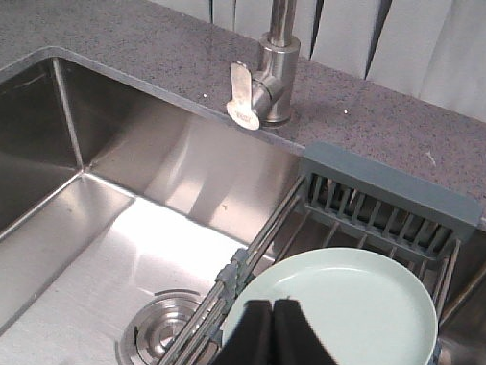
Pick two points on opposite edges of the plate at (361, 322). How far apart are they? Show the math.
Real span ≈ 17.4 cm
Edges: (253, 279), (432, 351)
Span in the image = √((432 - 253)² + (351 - 279)²) = 193 px
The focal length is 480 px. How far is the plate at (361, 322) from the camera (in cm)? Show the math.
Depth = focal length · real span / span in the image = 480 · 17.4 / 193 = 43.3 cm
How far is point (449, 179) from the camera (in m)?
0.509
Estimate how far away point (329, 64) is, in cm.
63.7
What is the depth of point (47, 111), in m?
0.634
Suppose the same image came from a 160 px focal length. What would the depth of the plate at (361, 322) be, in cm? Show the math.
Depth = focal length · real span / span in the image = 160 · 17.4 / 193 = 14.4 cm
